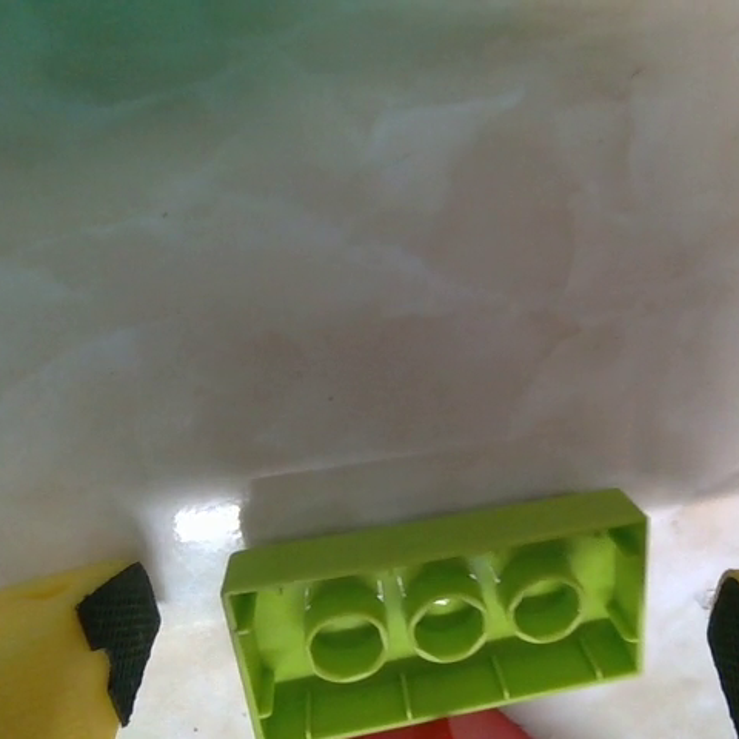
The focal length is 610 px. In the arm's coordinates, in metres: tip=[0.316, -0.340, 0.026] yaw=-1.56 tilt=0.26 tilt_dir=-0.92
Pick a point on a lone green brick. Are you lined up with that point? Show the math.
Lone green brick: pixel (436, 608)
Spot straight below the gripper: (430, 595)
Error right in the image ≈ 0.001 m
Error up in the image ≈ -0.006 m
Image right, in the arm's axes = (cos(yaw), sin(yaw)) = (cos(-1.56), sin(-1.56)) = (0.011, -1.000)
Image up, in the arm's axes = (-sin(yaw), cos(yaw)) = (1.000, 0.011)
Move = error right · image right + error up · image up = 0.001 · (0.011, -1.000) + (-0.006) · (1.000, 0.011) = (-0.006, -0.001) m
Goal = tip + move = (0.316, -0.340) + (-0.006, -0.001) = (0.310, -0.341) m
Length of the move = √((-0.006)² + (-0.001)²) = 0.006 m
Lined up (within 0.02 m)? 0.006 < 0.02, so yes
